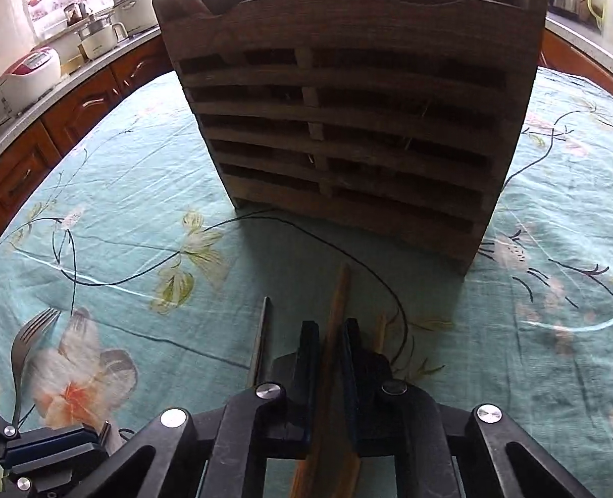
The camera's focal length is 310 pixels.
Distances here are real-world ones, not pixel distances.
The spot at pixel x=550, y=381 lies at a distance from the spot at pixel x=371, y=142 of about 11.7 centimeters.
The spot at pixel x=159, y=243 appears at a camera distance of 16.9 centimeters.
In the comparison between the spot at pixel x=216, y=186 and the spot at pixel x=550, y=381, the closer to the camera is the spot at pixel x=550, y=381.
